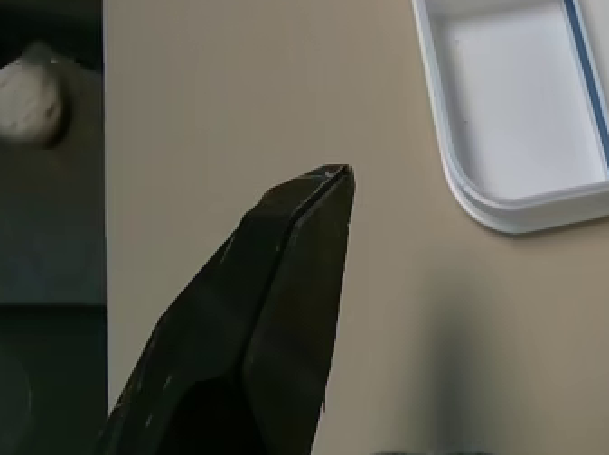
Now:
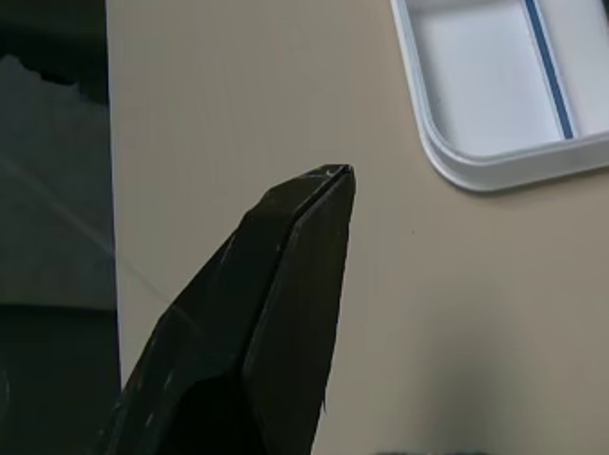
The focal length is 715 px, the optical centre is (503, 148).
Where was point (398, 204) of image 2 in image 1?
[417, 247]
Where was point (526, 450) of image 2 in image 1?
out of view
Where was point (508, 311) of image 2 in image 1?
[539, 376]
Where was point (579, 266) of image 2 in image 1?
out of view
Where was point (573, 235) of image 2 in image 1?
out of view
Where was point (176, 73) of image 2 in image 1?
[176, 89]
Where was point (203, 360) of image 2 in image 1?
on the gripper
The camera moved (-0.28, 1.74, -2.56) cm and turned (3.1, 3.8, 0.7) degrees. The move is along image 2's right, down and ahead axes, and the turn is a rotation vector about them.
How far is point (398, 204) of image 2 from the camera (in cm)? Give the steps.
Match in image 1: (417, 247)
Lens distortion: small
Corrected for the turn = (417, 247) rotated by (-3.1, -3.8, -0.7) degrees = (369, 289)
Disparity in y = 289 − 204 = 85 px
Pixels from centre = 289 − 148 = 141 px
Depth = (focal length × move down − pixels from centre × move ahead) ÷ disparity = (715 × 1.74 − 141 × (-2.56)) ÷ 85 = (1244.1 − (-360.96)) ÷ 85 = 1605.06 ÷ 85 = 18.9 cm
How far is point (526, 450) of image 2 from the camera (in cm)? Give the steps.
Match in image 1: out of view, so can't triangulate
Estimated depth ≈ 16.7 cm
